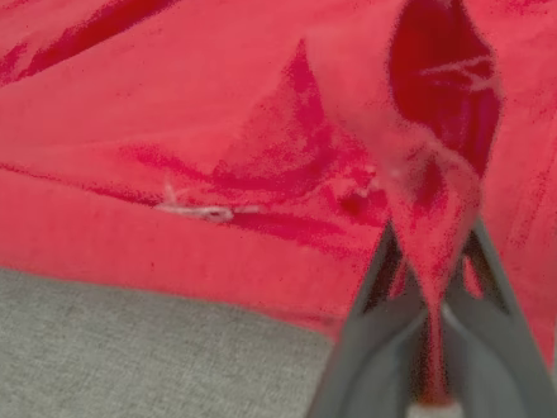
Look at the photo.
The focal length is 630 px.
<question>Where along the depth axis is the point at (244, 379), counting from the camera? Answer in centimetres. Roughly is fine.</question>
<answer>18 cm</answer>
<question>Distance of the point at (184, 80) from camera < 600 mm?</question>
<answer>yes</answer>
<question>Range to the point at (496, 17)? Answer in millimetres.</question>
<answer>226 mm</answer>
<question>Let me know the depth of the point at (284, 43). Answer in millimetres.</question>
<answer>257 mm</answer>
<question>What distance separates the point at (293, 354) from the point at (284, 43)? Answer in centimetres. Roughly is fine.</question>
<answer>14 cm</answer>
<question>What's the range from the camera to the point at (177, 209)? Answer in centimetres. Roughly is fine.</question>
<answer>21 cm</answer>
